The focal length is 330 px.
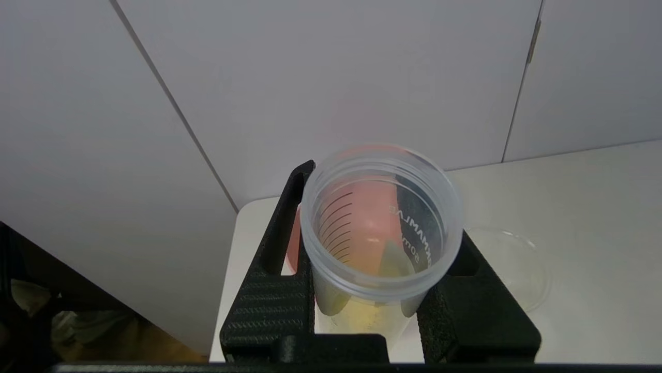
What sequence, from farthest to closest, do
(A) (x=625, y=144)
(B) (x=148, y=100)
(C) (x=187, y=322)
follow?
1. (C) (x=187, y=322)
2. (A) (x=625, y=144)
3. (B) (x=148, y=100)

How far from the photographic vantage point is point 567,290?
1.129ft

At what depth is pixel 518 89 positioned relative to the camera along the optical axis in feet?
1.287

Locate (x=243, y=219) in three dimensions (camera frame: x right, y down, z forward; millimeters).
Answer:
(-125, 53, 496)

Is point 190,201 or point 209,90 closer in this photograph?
point 209,90

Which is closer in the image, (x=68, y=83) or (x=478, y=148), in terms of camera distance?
(x=68, y=83)

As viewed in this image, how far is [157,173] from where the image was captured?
457mm

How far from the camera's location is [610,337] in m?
0.310

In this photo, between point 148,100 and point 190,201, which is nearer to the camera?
point 148,100

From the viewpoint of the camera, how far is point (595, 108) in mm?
416

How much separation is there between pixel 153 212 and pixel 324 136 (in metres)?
0.301

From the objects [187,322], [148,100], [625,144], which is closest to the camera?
[148,100]

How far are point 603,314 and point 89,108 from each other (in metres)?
0.582

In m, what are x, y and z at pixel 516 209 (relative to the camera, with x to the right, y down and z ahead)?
(0.239, 0.032, 0.419)

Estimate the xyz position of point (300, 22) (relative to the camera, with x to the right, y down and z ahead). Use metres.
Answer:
(-0.027, -0.157, 0.324)

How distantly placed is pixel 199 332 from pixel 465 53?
91.6 cm

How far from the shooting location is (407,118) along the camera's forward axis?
1.362 ft

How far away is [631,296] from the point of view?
329mm

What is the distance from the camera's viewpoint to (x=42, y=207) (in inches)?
19.49

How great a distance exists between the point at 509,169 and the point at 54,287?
93.9 cm

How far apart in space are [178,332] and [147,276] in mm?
313

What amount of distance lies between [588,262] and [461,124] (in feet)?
0.682

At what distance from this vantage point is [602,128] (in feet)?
1.445
